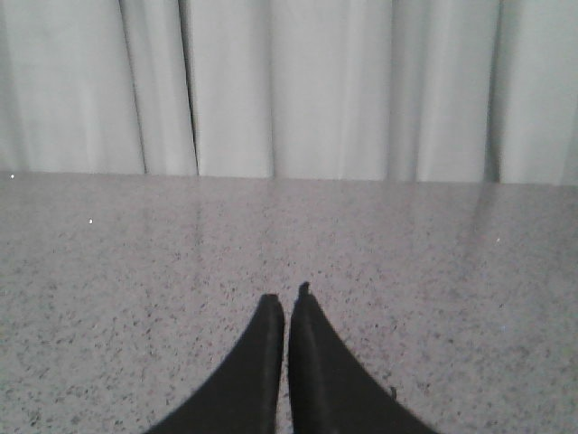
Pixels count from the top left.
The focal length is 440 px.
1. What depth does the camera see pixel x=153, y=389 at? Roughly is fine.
approx. 24 cm
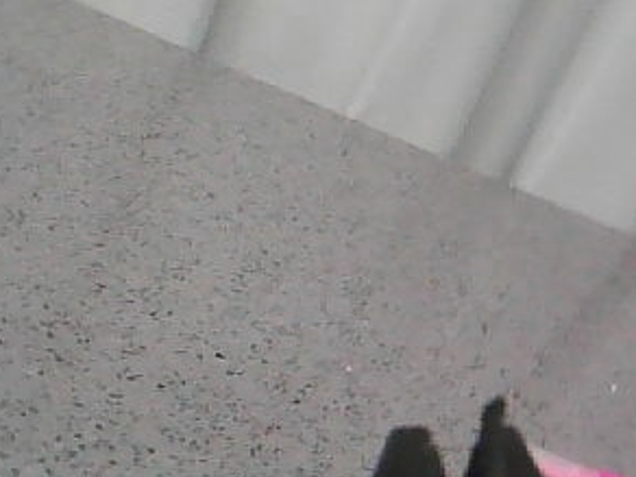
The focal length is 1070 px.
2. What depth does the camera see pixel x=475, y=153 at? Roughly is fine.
approx. 65 cm
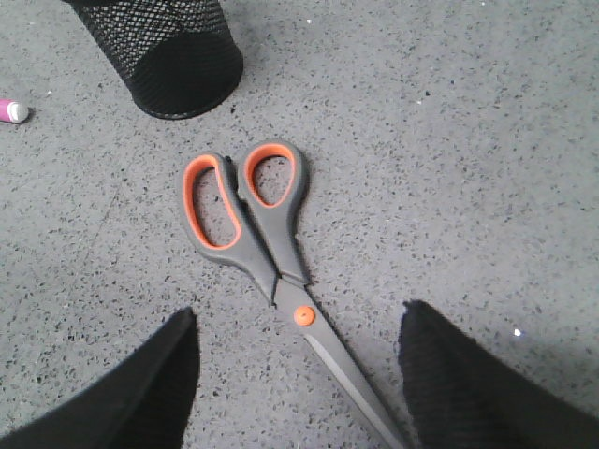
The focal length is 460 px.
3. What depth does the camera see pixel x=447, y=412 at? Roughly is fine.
approx. 9 cm
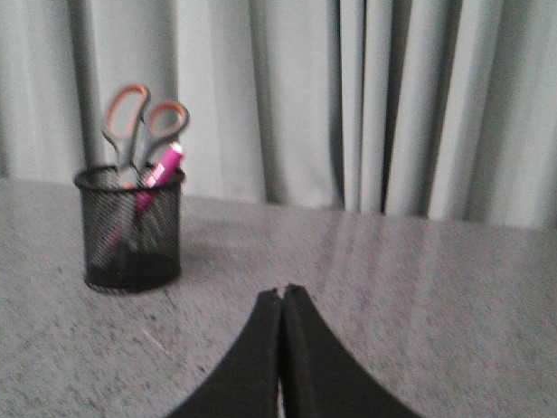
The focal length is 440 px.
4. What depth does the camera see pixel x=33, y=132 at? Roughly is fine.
approx. 69 cm
